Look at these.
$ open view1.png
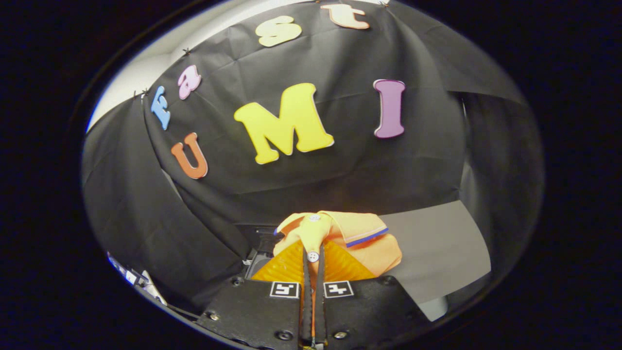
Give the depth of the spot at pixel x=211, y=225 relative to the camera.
97.6 cm
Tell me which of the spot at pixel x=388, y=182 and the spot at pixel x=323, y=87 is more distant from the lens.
the spot at pixel x=388, y=182
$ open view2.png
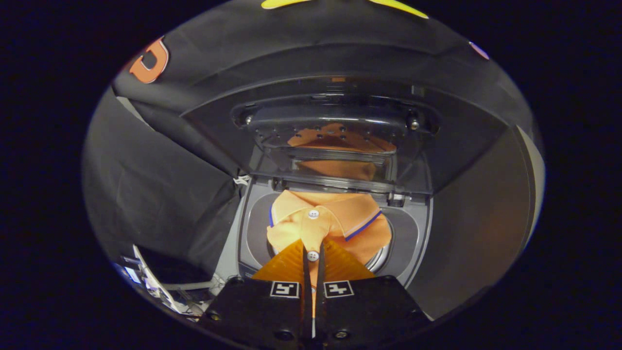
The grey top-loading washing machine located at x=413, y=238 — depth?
20.9 cm
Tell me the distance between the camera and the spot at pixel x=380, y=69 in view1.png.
34.2 cm
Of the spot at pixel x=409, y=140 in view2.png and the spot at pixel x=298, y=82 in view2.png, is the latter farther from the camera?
no
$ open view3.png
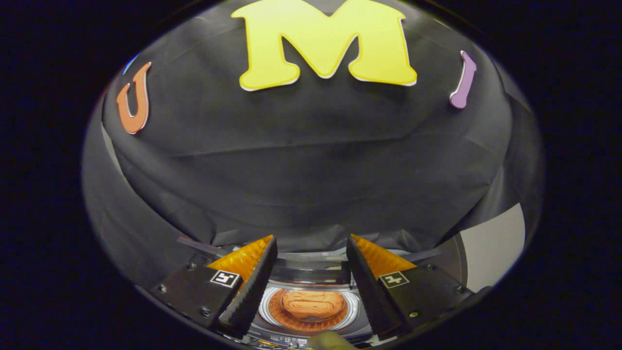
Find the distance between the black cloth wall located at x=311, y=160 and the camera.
42.1 cm
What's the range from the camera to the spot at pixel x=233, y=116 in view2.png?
14.0 cm
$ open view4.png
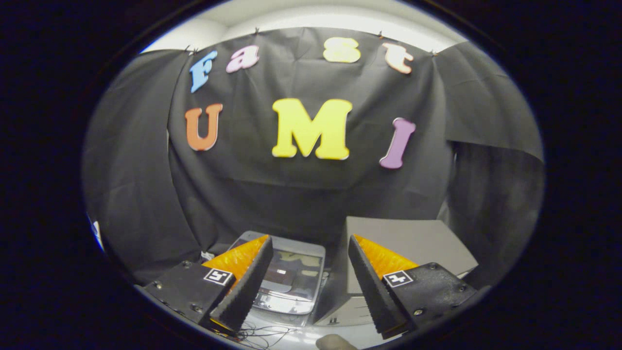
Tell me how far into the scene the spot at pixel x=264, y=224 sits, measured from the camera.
90.6 cm
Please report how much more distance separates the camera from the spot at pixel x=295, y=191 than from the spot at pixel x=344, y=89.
24.7 cm
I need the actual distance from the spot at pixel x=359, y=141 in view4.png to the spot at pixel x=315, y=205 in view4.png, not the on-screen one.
42.8 cm
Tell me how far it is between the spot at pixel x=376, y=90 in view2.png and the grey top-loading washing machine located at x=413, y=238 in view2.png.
25.8 cm
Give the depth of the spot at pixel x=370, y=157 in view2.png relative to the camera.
15.7 cm
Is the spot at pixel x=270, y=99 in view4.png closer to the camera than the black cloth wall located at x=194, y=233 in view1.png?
yes
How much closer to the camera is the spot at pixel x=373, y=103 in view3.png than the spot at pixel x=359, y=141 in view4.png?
32.7 cm
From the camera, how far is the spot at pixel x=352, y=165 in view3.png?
44.7 cm
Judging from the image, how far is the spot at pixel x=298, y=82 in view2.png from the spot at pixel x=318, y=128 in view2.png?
4.7 cm
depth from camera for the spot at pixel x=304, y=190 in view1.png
73.9 cm
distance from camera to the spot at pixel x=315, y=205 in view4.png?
80.7 cm
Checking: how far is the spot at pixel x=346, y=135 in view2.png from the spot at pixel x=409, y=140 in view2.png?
5.8 cm
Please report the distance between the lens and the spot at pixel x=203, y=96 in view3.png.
23.7 cm
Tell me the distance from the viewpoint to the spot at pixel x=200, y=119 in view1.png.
51.0 cm
